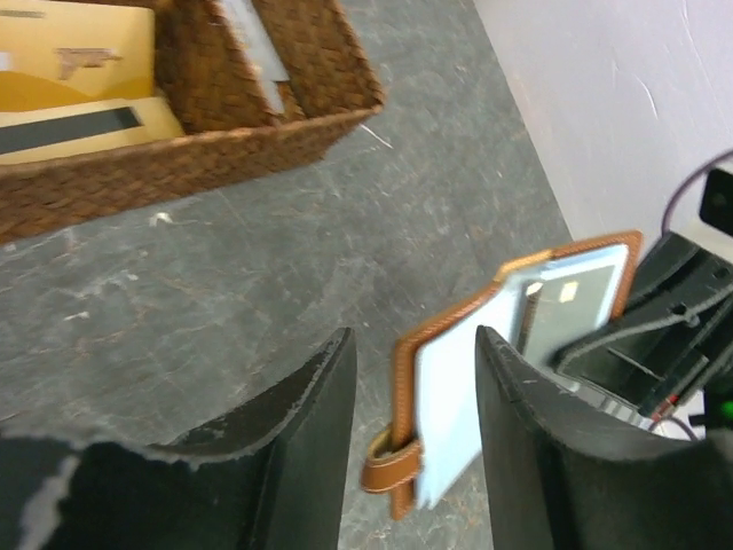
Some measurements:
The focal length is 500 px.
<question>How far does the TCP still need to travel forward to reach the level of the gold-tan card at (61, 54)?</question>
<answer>Close to 16.2 centimetres.</answer>
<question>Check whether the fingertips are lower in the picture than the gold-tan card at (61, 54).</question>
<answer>Yes.</answer>
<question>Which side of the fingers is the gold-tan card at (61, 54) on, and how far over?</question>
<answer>17.7 centimetres to the left, more or less.</answer>
